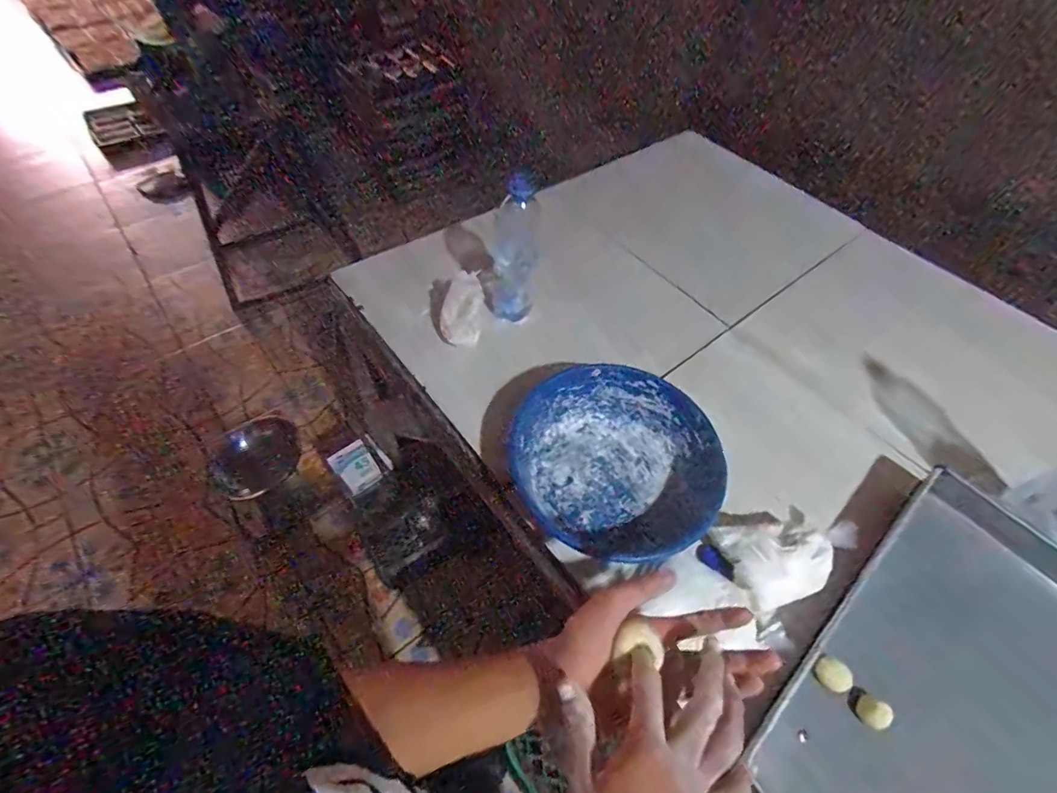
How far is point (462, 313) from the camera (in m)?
0.71
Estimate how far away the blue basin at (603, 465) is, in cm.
62.4
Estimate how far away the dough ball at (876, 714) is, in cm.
49.7
